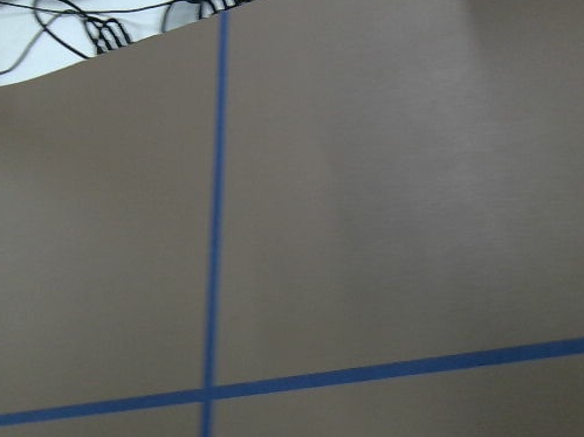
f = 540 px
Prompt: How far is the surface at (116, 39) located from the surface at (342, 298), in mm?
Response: 512 mm

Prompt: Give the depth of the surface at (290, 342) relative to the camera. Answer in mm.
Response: That's 401 mm.

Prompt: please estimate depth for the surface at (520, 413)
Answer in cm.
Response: Its depth is about 33.5 cm.

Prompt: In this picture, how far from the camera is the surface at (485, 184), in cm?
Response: Maybe 40.6 cm.

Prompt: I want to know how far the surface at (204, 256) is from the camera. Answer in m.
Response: Around 0.457 m.

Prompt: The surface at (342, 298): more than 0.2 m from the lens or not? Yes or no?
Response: yes

